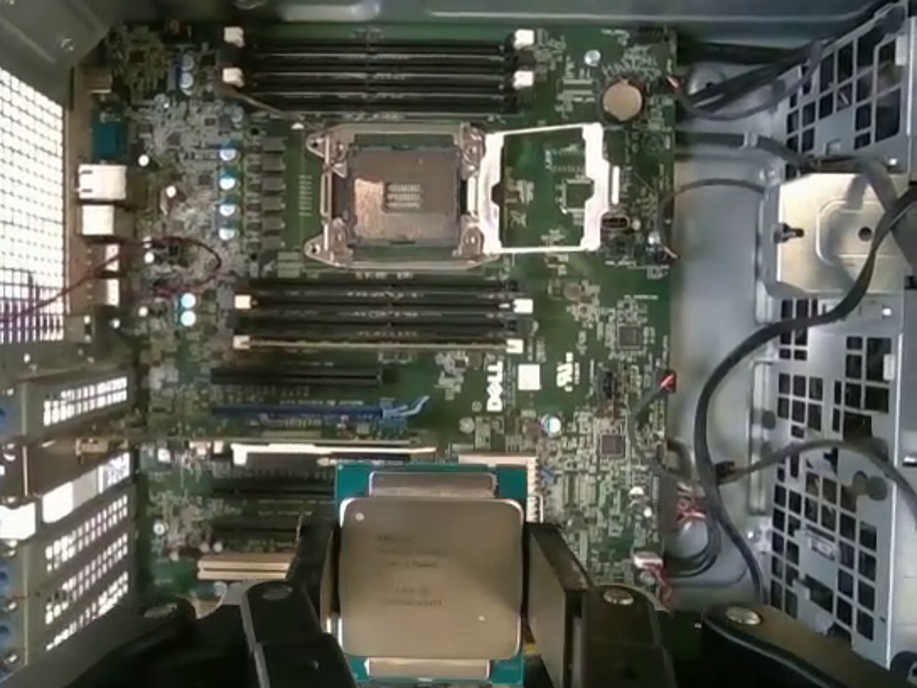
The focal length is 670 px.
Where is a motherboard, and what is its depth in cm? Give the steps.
Pixel: (402, 260)
Edges: (134, 313), (668, 307)
Apparent size = √((668 − 134)² + (313 − 307)²) = 534 px
Physical size ≈ 28.3 cm
Distance = focal length × physical size / apparent size = 670 × 28.3 / 534 = 35.5 cm
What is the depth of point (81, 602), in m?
0.300
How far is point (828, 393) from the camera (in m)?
0.323
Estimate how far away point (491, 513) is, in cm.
15.4
